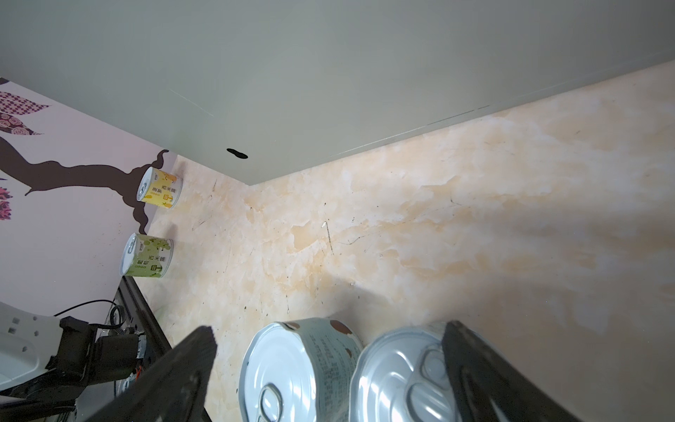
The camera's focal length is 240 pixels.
Q1. what's the forward distance to the white-lidded can located at (299,365) from the fingertips along the tool axis
Give it in inches. Return JSON.
A1. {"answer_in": 1.1}

Q2. how much sideways and how much vertical for the gripper to target the white-lidded can located at (299,365)
Give it in inches. Return JSON. Use signs: + is left and down.
A2. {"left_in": 0.6, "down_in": 2.6}

